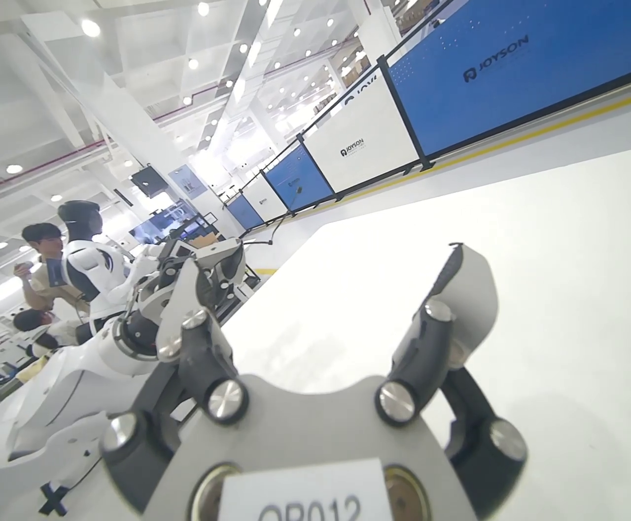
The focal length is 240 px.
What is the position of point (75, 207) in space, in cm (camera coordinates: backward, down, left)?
(-135.8, -26.2, 151.1)

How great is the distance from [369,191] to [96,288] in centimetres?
282.6

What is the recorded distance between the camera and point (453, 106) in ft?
6.609

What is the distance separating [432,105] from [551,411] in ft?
8.541

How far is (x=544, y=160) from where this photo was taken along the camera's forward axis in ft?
4.714

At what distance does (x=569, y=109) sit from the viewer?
1.653 meters

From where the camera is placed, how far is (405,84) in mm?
2096

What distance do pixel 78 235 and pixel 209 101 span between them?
6278mm

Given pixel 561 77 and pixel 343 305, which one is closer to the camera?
pixel 343 305

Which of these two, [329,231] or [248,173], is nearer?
[329,231]

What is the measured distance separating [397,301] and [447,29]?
7.848 feet

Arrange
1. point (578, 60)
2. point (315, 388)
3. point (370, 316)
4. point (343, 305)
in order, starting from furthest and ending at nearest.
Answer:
point (578, 60), point (343, 305), point (370, 316), point (315, 388)

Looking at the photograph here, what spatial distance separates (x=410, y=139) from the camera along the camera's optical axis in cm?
242.6

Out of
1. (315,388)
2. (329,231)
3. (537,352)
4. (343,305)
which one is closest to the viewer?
(537,352)

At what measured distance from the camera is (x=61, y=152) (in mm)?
4533

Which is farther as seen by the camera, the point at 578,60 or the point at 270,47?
the point at 270,47

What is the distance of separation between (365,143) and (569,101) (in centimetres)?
169.9

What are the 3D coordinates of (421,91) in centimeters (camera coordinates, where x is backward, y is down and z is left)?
(-206.0, -147.5, -96.8)

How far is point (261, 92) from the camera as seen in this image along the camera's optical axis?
6249 mm

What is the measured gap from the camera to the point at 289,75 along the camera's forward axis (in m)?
6.275

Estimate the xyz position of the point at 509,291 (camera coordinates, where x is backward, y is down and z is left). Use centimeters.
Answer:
(-24.5, 4.7, -21.2)

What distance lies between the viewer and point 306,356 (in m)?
0.351

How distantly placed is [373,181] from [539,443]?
3.184 m
